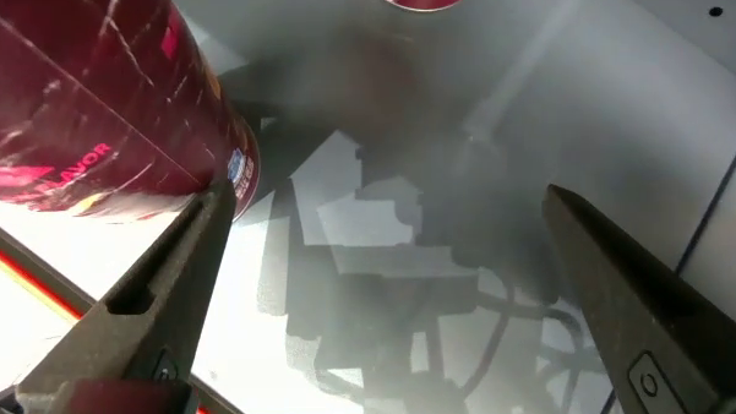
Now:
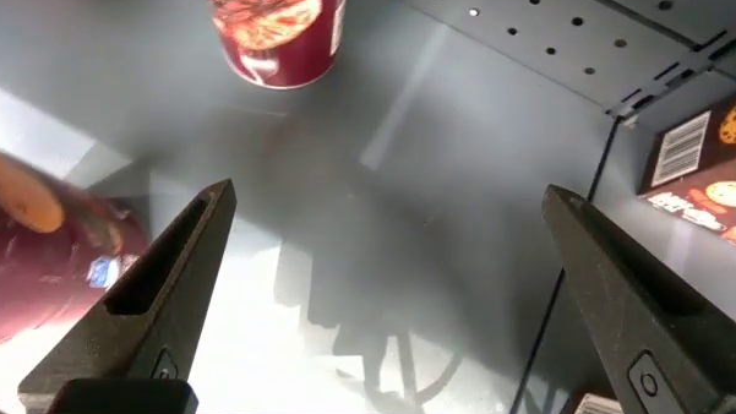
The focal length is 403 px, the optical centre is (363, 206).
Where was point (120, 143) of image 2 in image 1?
[236, 42]
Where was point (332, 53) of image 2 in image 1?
out of view
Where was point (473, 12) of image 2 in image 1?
out of view
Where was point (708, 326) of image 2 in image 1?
on the gripper
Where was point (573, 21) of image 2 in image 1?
out of view
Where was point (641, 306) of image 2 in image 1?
on the gripper
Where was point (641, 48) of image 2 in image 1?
out of view
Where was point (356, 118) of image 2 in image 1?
[485, 56]
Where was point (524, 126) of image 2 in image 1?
[661, 95]
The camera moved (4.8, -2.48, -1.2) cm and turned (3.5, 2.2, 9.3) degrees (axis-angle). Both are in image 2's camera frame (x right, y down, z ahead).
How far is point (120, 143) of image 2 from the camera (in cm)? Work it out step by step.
Match in image 1: (236, 42)
Lens distortion: small
Corrected for the turn = (236, 42) rotated by (-3.5, -2.2, -9.3) degrees = (199, 91)
Disparity in x = 199 − 120 = 79 px
Pixels from centre = 199 − 363 = -164 px
Depth = (focal length × move right − pixels from centre × move ahead) / disparity = (403 × 4.8 − (-164) × (-1.2)) / 79 = (1934.4 − 196.8) / 79 = 1737.6 / 79 = 22.0 cm
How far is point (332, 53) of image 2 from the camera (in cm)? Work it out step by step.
Match in image 1: out of view, so can't triangulate
Depth ≈ 22.5 cm
